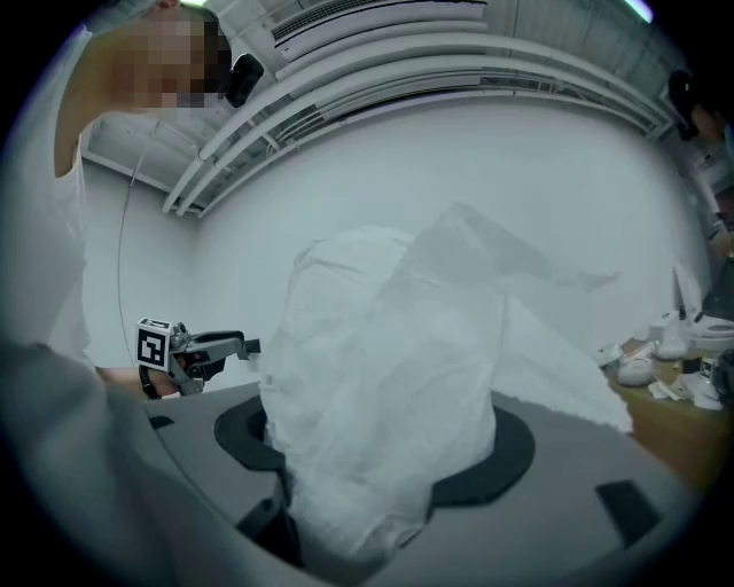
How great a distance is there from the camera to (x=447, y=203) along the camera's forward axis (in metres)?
0.78

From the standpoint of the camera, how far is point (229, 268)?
1.25 m

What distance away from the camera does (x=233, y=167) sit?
52.34 inches

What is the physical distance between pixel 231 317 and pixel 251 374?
19.42 inches

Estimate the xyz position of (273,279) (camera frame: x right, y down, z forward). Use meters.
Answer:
(-0.636, -0.076, 1.070)

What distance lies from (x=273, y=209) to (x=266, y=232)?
0.613 feet

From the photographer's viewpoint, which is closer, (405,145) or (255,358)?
(405,145)

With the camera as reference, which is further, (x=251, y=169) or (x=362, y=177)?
(x=251, y=169)

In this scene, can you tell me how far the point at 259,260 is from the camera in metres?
1.13

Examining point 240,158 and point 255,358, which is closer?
point 255,358

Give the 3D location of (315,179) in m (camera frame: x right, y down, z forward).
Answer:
(-0.365, -0.768, 1.050)

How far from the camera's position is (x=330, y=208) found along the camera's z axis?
0.98 meters

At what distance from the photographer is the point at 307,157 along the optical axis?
1.11 metres

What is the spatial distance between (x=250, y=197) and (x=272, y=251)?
0.70 meters

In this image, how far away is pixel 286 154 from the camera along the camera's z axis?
1.19 metres

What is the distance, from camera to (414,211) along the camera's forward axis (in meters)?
0.83

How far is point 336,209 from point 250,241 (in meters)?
0.78
